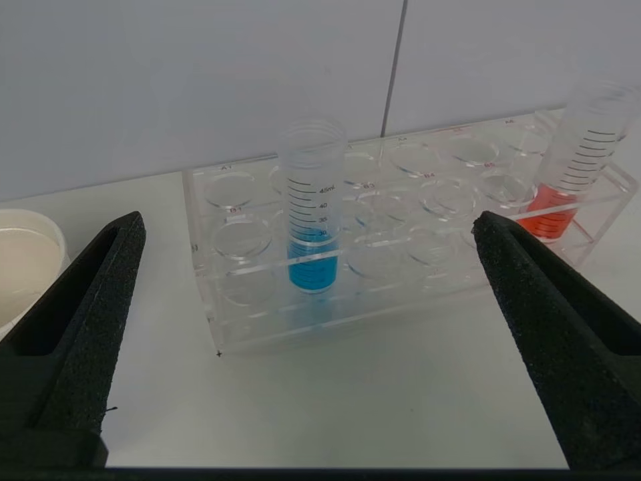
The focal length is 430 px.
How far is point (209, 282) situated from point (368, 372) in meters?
0.110

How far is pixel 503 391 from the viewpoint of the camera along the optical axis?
0.829 feet

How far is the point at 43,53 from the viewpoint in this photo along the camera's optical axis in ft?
0.843

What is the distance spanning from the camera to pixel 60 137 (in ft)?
0.989

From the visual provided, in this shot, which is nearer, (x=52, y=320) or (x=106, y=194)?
(x=52, y=320)

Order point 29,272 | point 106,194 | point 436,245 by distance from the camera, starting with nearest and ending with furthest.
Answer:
point 29,272 → point 436,245 → point 106,194

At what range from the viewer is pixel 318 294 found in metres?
0.277

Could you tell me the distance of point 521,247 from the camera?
4.22 inches

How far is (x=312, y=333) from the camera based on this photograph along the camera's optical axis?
273 millimetres

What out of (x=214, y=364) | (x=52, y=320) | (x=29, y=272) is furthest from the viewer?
(x=214, y=364)

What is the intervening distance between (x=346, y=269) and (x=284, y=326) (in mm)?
54

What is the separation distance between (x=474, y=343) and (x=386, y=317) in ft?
0.176

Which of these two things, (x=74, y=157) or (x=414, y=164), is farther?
(x=74, y=157)

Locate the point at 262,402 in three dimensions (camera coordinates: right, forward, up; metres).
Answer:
(-0.033, 0.241, -0.091)

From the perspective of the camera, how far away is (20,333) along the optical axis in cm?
7.3

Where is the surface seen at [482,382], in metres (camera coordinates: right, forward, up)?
(0.091, 0.255, -0.080)

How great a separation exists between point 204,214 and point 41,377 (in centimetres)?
16.2

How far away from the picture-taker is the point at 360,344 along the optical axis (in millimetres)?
268

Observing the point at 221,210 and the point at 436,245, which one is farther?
the point at 436,245

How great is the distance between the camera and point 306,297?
27.7cm

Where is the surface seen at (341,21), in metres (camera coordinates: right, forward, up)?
(0.014, 0.307, 0.156)

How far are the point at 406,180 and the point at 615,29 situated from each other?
0.934 feet

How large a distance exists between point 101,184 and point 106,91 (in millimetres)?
87
